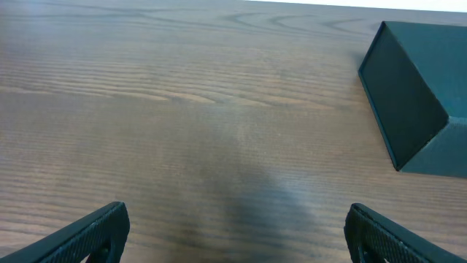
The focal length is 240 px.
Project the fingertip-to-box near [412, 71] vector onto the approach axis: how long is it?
approx. 175 millimetres
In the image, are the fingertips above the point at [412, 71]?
no
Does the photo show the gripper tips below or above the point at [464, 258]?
above
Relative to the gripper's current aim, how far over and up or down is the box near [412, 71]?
right 184 millimetres / up 21 millimetres
